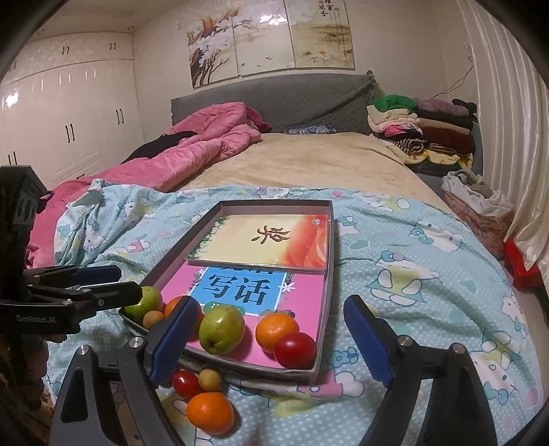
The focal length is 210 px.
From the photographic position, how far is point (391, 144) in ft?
3.927

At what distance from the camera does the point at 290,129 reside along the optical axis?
1.695 m

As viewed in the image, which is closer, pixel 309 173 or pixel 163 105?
pixel 309 173

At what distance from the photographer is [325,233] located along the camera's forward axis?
316 mm

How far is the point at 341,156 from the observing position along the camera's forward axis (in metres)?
0.792

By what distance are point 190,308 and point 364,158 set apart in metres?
0.855

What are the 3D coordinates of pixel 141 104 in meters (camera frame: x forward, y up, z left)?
(2.001, 1.843, 1.774)

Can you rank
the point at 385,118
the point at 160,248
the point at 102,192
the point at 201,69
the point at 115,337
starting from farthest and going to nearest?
the point at 201,69
the point at 385,118
the point at 102,192
the point at 160,248
the point at 115,337

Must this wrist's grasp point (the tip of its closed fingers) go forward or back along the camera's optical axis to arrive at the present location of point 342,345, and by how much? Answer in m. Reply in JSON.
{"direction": "forward", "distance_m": 0.045}

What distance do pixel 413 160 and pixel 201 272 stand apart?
147.8 centimetres

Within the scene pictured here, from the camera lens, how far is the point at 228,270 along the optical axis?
281 millimetres

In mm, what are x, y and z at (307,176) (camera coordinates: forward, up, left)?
(603, 192, -105)

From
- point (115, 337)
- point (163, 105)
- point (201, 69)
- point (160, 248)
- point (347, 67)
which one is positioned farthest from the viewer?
point (163, 105)

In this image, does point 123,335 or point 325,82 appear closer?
point 123,335

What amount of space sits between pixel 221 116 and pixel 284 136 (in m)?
0.569

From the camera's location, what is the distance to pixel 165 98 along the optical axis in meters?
1.939

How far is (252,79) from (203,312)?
235.2 cm

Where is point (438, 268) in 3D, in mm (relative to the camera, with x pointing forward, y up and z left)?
(222, -39, -229)

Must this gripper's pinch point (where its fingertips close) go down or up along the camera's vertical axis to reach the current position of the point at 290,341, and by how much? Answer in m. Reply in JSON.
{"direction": "down", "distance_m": 0.037}

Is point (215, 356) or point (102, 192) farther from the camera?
point (102, 192)

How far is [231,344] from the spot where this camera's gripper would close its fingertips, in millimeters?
72

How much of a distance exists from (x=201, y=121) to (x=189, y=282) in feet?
5.848

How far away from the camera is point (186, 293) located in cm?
25.4

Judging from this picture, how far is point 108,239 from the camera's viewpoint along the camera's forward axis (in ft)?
1.211

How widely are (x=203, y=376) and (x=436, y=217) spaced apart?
45.3 cm

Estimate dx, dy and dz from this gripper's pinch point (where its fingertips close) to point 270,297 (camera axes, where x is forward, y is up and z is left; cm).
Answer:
(10.5, -2.9, 0.3)

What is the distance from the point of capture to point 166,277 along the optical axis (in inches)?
10.85
